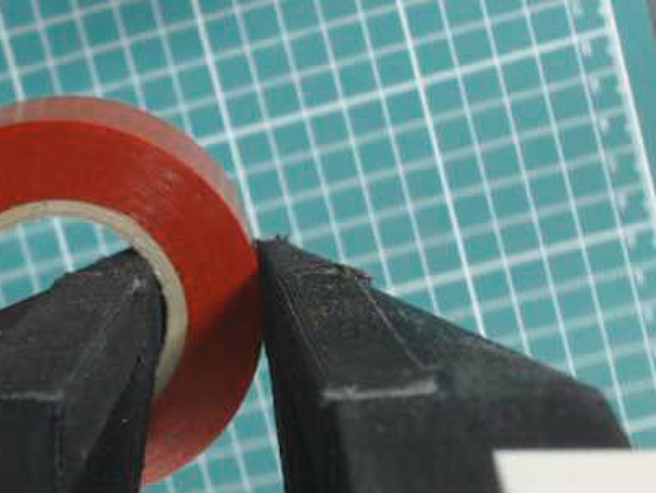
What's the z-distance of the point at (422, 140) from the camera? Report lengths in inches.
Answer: Approximately 10.5in.
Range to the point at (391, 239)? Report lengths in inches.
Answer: Approximately 10.6in.
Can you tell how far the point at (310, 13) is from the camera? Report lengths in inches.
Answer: Approximately 10.3in.
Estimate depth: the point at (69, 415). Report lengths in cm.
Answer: Approximately 8.3cm.
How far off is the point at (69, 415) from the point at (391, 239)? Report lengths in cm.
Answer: Approximately 19.1cm.
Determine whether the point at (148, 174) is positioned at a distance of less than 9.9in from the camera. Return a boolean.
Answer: True
